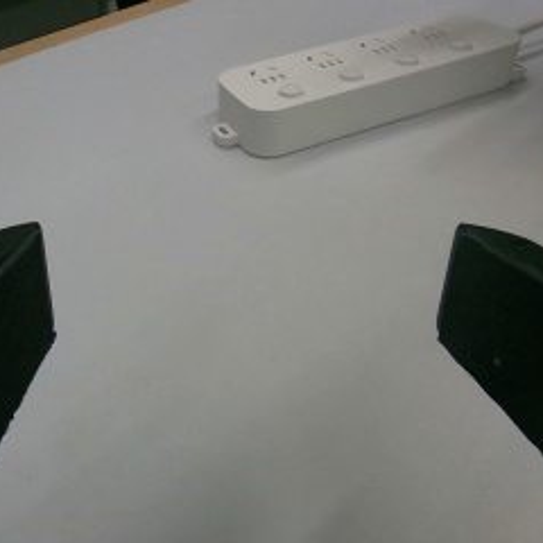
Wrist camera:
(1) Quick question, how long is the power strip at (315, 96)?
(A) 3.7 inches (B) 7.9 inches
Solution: B
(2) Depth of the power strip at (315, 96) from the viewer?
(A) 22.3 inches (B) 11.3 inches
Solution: B
